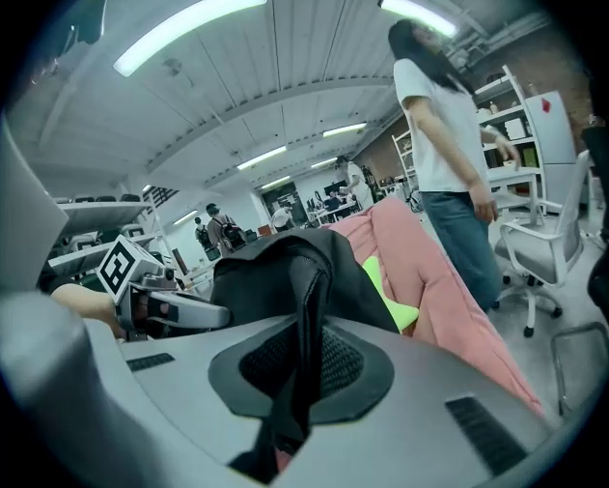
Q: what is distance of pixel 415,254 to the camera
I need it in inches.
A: Pixel 415,254 sits about 14.3 in away.
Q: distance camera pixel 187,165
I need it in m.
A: The depth is 2.498 m.
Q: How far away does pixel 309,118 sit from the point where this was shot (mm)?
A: 2722 mm from the camera.
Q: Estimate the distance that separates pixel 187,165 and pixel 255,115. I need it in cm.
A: Roughly 185.3 cm in a straight line.
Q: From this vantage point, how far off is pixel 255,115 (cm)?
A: I'd say 206.4 cm.
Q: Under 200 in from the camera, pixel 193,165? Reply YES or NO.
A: YES
